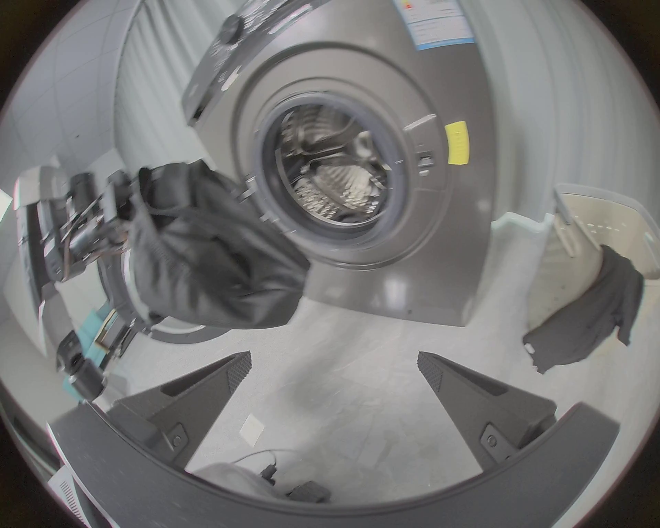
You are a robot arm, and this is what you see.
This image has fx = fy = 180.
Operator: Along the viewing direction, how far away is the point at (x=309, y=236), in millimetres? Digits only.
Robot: 455
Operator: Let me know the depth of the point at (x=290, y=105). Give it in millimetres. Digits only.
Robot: 225
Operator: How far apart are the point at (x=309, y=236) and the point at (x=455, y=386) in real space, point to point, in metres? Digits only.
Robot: 0.428
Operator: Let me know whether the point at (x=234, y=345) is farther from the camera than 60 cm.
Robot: Yes
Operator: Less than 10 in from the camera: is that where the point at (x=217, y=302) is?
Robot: Yes
